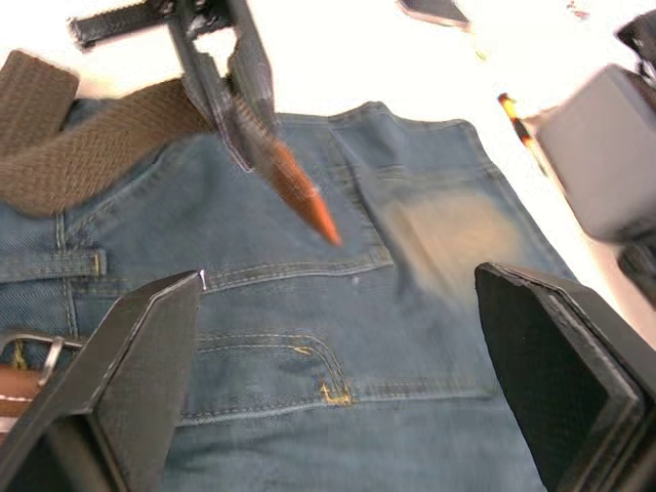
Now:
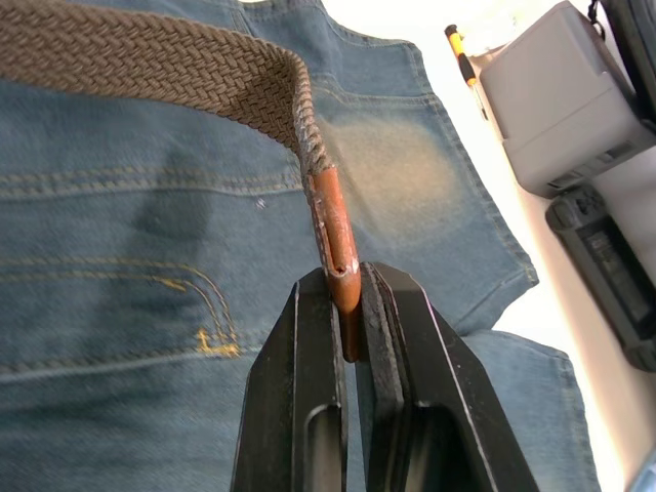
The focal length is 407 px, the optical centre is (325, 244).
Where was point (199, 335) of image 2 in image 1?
[322, 389]
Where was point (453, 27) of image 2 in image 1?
[505, 95]
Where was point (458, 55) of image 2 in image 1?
[513, 119]
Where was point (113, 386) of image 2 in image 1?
[270, 427]
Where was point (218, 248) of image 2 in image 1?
[329, 320]
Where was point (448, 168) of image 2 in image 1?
[512, 229]
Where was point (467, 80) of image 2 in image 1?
[524, 141]
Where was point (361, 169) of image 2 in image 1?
[433, 241]
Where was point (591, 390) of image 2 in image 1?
out of view
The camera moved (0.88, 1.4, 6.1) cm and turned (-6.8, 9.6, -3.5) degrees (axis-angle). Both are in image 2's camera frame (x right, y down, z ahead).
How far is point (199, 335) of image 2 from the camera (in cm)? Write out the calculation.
Match in image 1: (322, 389)
Lens distortion: small
Corrected for the turn = (322, 389) rotated by (6.8, -9.6, 3.5) degrees = (247, 336)
Shift in x = 247 - 199 = 48 px
Pixels from centre = 247 - 325 = -78 px
Depth = (focal length * move right - pixels from centre * move ahead) / shift = (407 * 0.88 - (-78) * 6.1) / 48 = (358.16 - (-475.8)) / 48 = 833.96 / 48 = 17.4 cm
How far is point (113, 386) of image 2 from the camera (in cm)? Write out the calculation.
Match in image 1: (270, 427)
Lens distortion: small
Corrected for the turn = (270, 427) rotated by (6.8, -9.6, 3.5) degrees = (193, 372)
Shift in x = 193 - 113 = 80 px
Pixels from centre = 193 - 325 = -132 px
Depth = (focal length * move right - pixels from centre * move ahead) / shift = (407 * 0.88 - (-132) * 6.1) / 80 = (358.16 - (-805.2)) / 80 = 1163.36 / 80 = 14.5 cm
